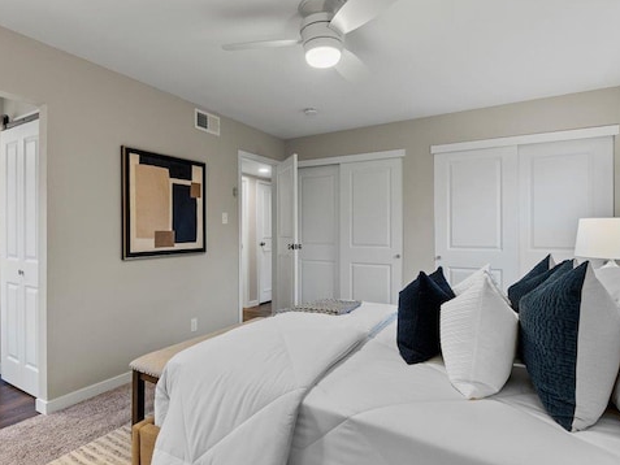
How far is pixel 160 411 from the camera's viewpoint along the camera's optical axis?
1.49 m

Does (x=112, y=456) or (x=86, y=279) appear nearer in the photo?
(x=112, y=456)

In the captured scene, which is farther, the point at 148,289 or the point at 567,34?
the point at 148,289

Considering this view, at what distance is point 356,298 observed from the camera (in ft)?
14.8

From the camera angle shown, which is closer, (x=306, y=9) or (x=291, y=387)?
(x=291, y=387)

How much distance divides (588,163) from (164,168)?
372cm

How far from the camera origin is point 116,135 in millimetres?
2888

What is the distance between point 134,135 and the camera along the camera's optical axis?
119 inches

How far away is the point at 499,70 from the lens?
307 centimetres

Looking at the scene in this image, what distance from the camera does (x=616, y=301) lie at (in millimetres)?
1293

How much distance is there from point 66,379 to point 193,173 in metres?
1.97

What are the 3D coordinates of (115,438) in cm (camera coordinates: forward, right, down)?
(211, -112, 118)

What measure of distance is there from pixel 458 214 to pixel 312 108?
1.81 metres

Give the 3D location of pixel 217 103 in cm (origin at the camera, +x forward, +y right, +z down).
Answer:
(362, -88, -121)

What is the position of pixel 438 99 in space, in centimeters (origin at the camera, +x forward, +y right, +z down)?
(365, 116, -121)

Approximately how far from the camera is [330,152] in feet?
15.5

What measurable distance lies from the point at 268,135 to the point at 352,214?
1408mm

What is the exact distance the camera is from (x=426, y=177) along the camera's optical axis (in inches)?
164

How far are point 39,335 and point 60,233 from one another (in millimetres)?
702

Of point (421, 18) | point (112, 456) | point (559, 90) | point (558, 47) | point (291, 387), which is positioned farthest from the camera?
point (559, 90)

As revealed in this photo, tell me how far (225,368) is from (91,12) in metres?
2.07

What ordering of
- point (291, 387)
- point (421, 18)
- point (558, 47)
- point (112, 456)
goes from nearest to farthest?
point (291, 387) → point (112, 456) → point (421, 18) → point (558, 47)

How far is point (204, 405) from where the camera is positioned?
1.31 m
